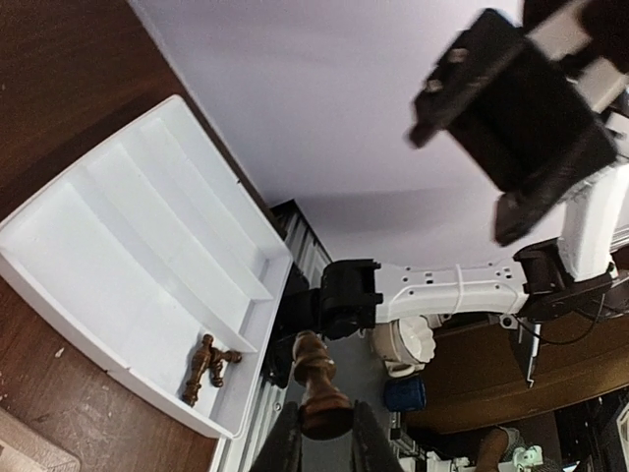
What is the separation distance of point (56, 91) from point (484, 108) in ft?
1.169

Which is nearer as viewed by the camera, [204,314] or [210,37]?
[204,314]

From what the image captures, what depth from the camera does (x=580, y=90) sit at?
0.106 metres

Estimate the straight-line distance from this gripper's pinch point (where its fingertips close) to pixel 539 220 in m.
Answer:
0.094

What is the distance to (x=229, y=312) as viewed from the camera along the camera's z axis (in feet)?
1.219

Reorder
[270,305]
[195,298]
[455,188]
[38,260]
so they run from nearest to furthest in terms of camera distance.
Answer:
[38,260] → [195,298] → [270,305] → [455,188]

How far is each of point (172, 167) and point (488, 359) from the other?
280.0 cm

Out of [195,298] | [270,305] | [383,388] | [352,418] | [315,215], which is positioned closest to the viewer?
[352,418]

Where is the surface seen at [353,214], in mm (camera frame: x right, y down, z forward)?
(55, -56, 608)

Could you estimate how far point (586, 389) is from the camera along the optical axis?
1981mm

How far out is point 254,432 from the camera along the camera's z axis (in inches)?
13.38

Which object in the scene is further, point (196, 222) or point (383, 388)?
point (383, 388)

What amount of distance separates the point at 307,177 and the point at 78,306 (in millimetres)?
425

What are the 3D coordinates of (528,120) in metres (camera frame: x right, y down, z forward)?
(0.097, -0.059, 0.129)

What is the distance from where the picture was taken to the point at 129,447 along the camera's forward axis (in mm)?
207

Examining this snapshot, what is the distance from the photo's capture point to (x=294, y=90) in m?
0.466

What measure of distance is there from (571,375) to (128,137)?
2.804 metres

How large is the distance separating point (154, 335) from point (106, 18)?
38.8 cm

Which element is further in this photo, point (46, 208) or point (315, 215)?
point (315, 215)

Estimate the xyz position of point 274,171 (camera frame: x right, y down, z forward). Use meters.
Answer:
(-0.085, -0.128, 0.562)

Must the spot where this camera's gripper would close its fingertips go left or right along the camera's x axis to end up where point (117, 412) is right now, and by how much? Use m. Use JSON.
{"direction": "left", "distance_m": 0.170}

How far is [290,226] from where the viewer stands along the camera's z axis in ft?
1.883

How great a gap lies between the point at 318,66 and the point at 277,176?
206 mm

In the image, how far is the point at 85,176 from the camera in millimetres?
224

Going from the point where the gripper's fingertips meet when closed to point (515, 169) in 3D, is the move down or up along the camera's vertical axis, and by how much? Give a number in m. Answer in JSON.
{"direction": "up", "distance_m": 0.091}

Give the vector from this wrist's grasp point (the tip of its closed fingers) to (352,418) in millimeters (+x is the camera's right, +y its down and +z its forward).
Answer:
(7, -3, -6)

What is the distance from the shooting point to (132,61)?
1.061 ft
